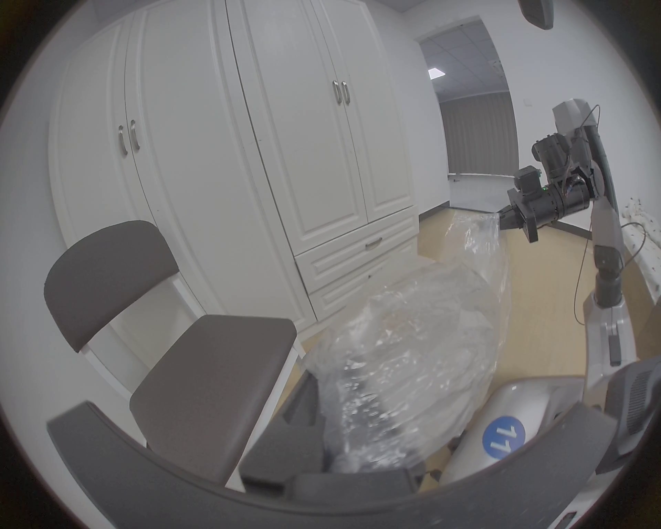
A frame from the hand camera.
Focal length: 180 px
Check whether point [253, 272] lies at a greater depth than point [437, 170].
no
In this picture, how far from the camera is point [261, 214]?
588 mm
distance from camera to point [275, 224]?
622 mm
